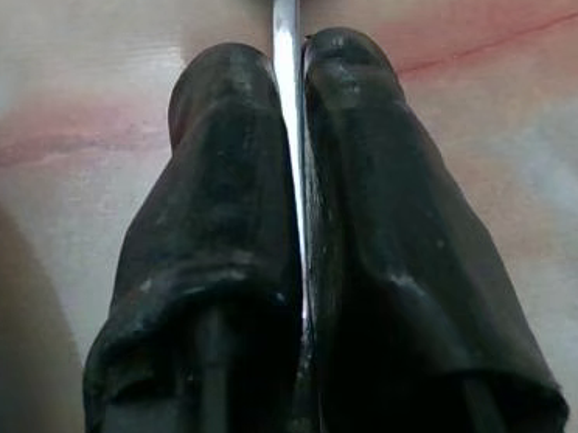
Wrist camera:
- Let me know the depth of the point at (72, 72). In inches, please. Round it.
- The camera is 4 inches from the point at (72, 72).
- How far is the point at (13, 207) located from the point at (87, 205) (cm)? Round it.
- I'd say 1 centimetre.
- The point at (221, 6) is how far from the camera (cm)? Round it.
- Roughly 11 centimetres from the viewpoint.
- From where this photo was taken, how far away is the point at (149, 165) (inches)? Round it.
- The depth is 4 inches.
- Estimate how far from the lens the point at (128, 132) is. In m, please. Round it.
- Somewhere near 0.10 metres.
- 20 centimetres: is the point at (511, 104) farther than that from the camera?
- No.
